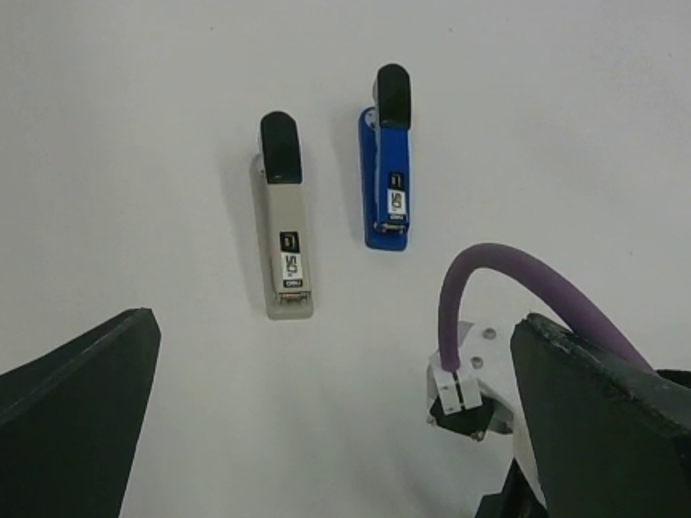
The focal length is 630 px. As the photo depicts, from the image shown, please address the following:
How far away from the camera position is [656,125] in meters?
0.63

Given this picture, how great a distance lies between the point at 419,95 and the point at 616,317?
266mm

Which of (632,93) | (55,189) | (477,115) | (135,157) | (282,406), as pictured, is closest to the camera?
(282,406)

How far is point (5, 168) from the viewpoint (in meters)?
0.47

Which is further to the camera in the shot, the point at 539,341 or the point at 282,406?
the point at 282,406

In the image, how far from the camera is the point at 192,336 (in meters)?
0.42

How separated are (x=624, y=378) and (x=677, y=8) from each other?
2.693ft

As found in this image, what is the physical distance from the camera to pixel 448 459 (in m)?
0.40

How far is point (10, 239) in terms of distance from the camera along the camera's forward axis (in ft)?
1.43

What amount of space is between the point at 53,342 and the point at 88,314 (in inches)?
1.13

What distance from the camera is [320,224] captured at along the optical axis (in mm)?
487

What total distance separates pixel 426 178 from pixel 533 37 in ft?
0.86

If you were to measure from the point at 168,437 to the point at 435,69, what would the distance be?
0.43m

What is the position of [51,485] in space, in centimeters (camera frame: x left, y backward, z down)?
(4.6, -9.6, 3.5)

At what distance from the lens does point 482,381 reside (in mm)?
260

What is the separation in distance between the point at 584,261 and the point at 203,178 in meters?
0.31

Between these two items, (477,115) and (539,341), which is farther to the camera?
(477,115)

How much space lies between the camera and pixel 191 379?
0.40 metres

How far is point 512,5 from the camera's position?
2.315ft

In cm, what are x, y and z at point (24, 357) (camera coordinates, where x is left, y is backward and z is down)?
(20.4, -39.0, 6.3)

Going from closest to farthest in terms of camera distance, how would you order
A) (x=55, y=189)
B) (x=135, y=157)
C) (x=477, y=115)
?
(x=55, y=189) < (x=135, y=157) < (x=477, y=115)

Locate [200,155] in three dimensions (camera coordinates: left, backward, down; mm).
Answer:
(118, -506, -84)

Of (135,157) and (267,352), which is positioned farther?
(135,157)
